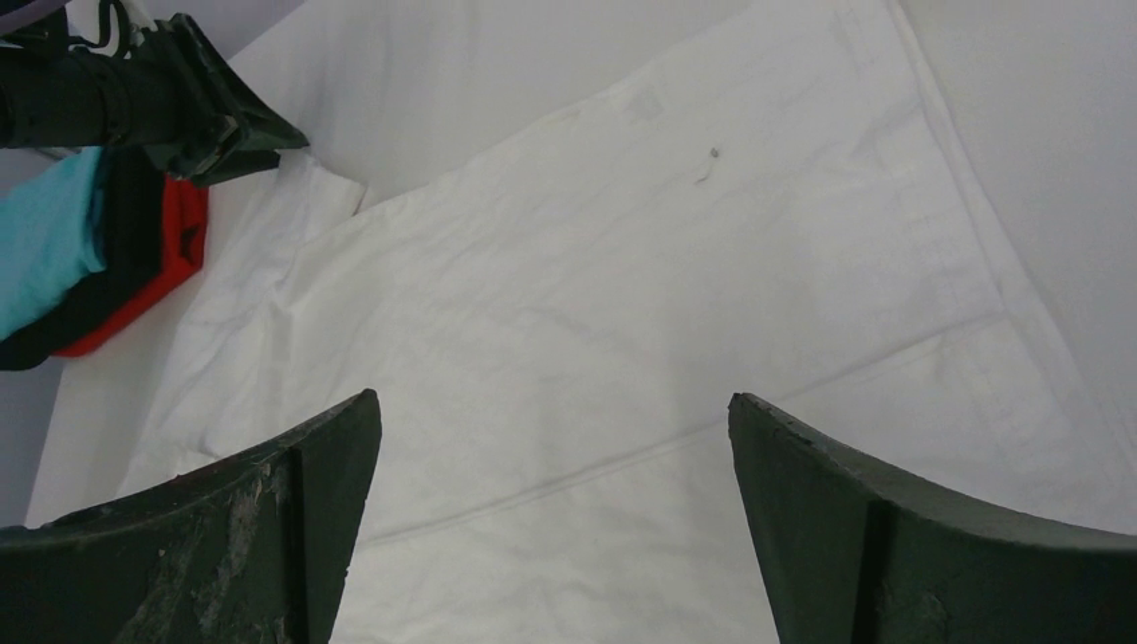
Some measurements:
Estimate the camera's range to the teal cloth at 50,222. ~57.0 cm
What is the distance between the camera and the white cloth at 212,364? ~49.3 cm
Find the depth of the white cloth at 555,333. ~31.6 cm
